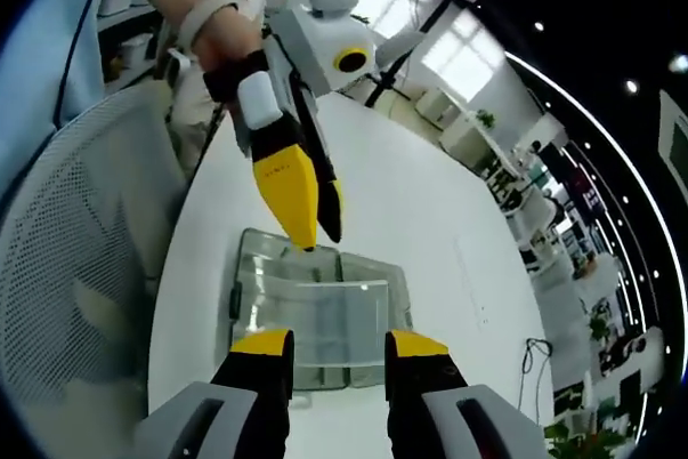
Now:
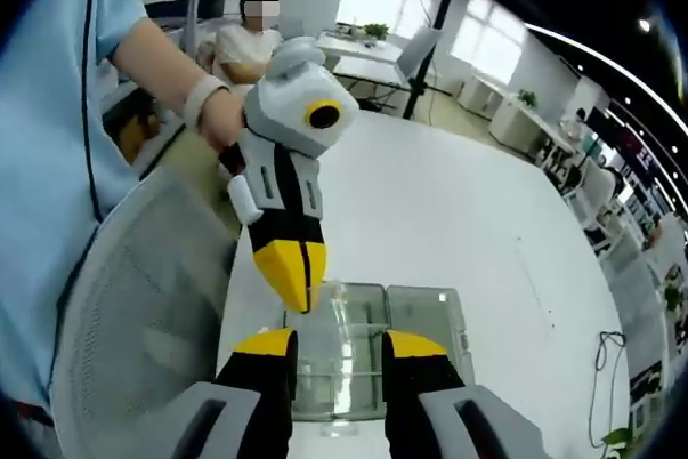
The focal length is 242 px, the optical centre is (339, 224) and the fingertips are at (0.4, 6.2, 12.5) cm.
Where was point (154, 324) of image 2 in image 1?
[87, 271]
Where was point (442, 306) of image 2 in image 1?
[389, 281]
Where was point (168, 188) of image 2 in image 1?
[142, 106]
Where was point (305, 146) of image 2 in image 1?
[315, 83]
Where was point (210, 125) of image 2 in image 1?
[216, 34]
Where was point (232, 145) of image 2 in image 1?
[249, 54]
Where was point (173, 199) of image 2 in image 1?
[141, 122]
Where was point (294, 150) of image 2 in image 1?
[304, 83]
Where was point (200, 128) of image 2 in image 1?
[196, 41]
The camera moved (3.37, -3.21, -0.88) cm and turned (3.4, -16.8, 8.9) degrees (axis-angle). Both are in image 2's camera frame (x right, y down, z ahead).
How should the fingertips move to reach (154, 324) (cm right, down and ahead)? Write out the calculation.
In image 1: (87, 271)
Lens distortion: too large to triangulate
Depth by eye ≈ 20.9 cm
Right of the camera ≈ -22.3 cm
Down from the camera ≈ 12.1 cm
From the fingertips = (right, down, depth) - fingertips = (-22.3, 12.1, 20.9) - (0.4, 6.2, 12.5) = (-22.7, 5.9, 8.4) cm
Would the fingertips close on that exact spot? no
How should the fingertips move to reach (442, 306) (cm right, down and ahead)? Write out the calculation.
In image 1: (389, 281)
Lens distortion: too large to triangulate
Depth by eye ≈ 29.7 cm
Right of the camera ≈ 14.1 cm
Down from the camera ≈ 11.3 cm
From the fingertips = (right, down, depth) - fingertips = (14.1, 11.3, 29.7) - (0.4, 6.2, 12.5) = (13.7, 5.1, 17.2) cm
Would the fingertips close on that exact spot? no
